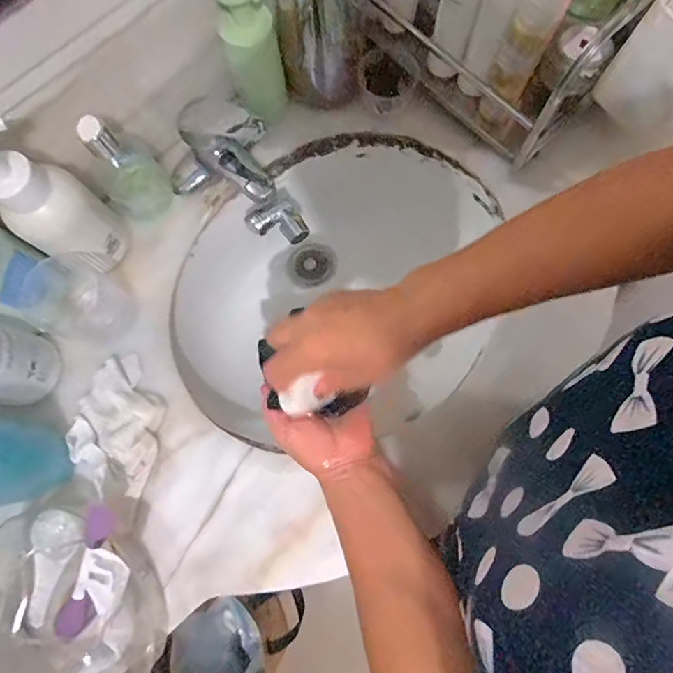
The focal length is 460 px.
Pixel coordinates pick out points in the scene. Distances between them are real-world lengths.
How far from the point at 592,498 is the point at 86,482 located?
18.30 inches

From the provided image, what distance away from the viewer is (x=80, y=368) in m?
0.501

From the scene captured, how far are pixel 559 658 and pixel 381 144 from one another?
0.551m

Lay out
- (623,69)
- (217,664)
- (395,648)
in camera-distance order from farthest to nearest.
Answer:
(217,664)
(623,69)
(395,648)

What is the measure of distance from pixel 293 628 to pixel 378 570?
0.827m

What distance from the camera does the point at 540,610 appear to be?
214 millimetres

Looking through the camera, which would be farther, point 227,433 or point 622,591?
point 227,433

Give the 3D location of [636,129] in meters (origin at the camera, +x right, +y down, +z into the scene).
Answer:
(0.316, -0.218, 0.482)

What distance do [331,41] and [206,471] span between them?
485 mm

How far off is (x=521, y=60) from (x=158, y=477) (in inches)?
22.06

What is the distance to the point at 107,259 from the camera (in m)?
0.504

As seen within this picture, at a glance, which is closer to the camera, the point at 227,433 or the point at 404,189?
the point at 227,433

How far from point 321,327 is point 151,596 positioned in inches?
13.00

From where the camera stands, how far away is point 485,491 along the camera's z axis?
335mm

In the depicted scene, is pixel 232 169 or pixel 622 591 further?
pixel 232 169

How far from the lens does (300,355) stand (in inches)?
13.40

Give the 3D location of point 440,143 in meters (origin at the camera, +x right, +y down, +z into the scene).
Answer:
(0.128, -0.237, 0.561)

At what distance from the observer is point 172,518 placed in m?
0.475

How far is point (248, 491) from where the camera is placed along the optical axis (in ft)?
1.560

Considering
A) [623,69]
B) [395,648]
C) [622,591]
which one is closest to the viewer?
[622,591]

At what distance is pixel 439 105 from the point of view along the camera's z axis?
53.8cm

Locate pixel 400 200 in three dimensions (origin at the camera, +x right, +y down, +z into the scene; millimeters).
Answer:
(88, -188, 633)

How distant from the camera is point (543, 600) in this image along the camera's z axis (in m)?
0.217
